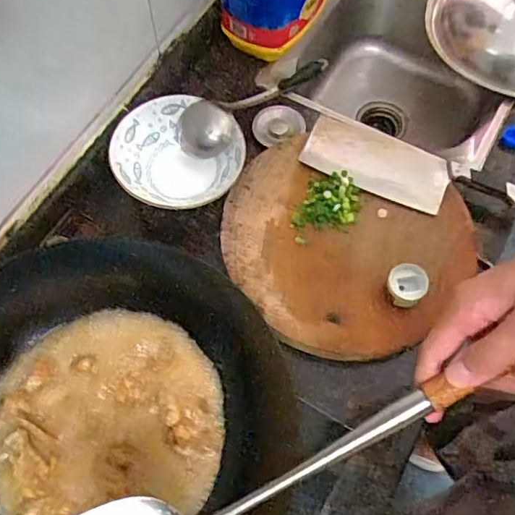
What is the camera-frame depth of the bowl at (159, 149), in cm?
78.9
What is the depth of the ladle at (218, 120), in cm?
84.1
